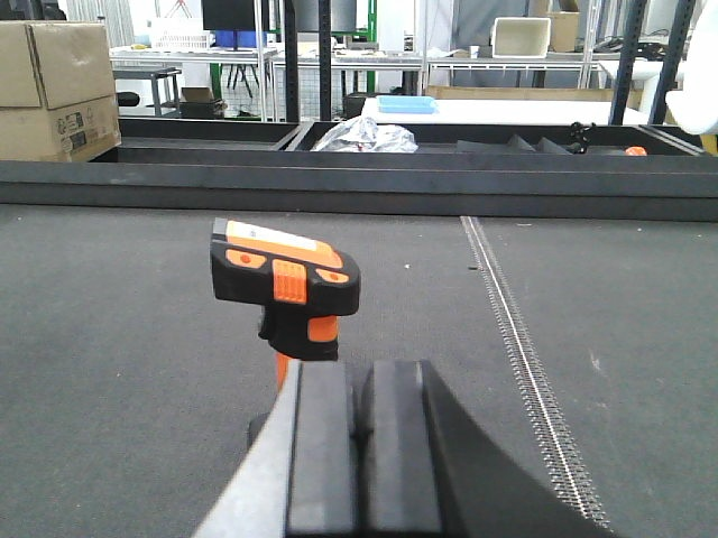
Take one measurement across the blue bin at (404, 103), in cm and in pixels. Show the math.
Actual size ≈ 24.1 cm
Opposite edges: (378, 103), (436, 105)
Apparent size = √((436 − 378)² + (105 − 103)²) = 58 px
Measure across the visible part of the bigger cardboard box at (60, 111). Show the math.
Actual size ≈ 24.3 cm
Opposite edges: (60, 22), (60, 160)
Apparent size = 160 − 22 = 138 px
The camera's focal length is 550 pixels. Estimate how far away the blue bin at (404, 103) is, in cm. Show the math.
Depth = focal length × actual size ÷ apparent size = 550 × 24.1 ÷ 58 = 228.5 cm
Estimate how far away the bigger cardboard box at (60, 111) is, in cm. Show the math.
Depth = focal length × actual size ÷ apparent size = 550 × 24.3 ÷ 138 = 96.8 cm
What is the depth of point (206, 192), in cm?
95.3
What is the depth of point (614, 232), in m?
0.867
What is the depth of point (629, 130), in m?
1.895
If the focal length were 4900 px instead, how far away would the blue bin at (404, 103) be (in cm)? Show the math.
Depth = focal length × actual size ÷ apparent size = 4900 × 24.1 ÷ 58 = 2036.0 cm
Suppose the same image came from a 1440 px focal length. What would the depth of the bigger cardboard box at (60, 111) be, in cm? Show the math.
Depth = focal length × actual size ÷ apparent size = 1440 × 24.3 ÷ 138 = 253.6 cm
